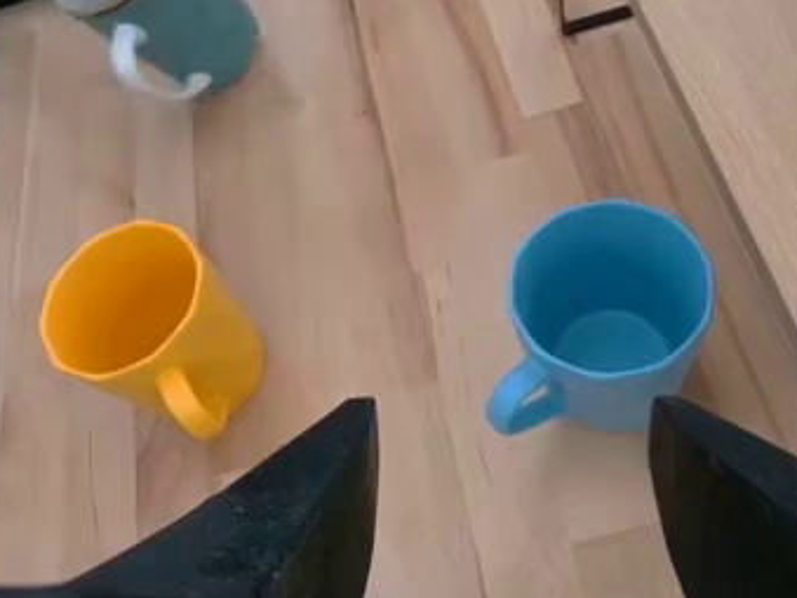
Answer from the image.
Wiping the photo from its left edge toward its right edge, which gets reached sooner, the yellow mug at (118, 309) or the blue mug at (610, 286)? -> the yellow mug
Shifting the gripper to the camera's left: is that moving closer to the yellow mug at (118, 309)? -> yes
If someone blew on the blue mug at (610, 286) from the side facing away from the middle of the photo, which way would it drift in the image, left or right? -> left
